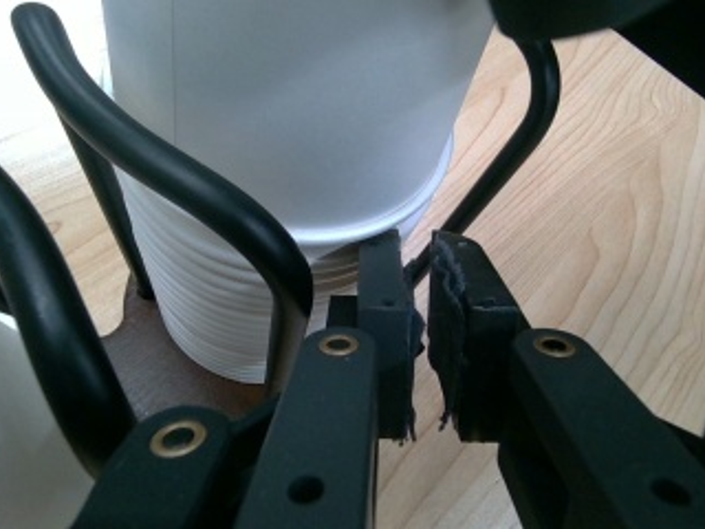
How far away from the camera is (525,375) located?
6.2 cm

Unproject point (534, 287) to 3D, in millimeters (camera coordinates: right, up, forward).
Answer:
(89, -11, 231)

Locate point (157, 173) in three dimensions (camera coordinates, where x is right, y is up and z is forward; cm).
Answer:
(-2.5, 1.2, 6.2)

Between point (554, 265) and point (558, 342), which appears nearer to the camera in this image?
point (558, 342)

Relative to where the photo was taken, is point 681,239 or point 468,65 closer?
point 468,65

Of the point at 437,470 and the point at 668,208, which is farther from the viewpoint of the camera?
the point at 668,208

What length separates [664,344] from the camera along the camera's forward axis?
231 millimetres

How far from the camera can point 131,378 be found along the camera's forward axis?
161 mm

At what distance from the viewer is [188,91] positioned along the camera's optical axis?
0.072 m

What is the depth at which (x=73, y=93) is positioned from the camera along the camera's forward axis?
6.4cm

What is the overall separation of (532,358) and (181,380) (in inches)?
5.22

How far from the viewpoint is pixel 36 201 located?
0.197m

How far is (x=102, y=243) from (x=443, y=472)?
16.1 cm

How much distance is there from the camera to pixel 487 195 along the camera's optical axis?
0.128 m

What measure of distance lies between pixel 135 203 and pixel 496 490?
161mm

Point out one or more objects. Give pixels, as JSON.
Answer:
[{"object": "black wire cup holder", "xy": [166, 188]}]

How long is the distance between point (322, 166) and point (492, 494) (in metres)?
0.154

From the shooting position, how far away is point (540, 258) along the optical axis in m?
0.240
